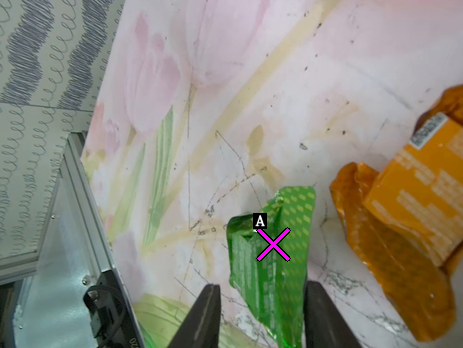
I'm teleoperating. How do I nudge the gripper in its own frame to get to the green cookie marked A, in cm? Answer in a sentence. Your fingertips get to the green cookie marked A if you move the hand 0.6 centimetres to the right, 0.4 centimetres up and 2.1 centimetres forward.
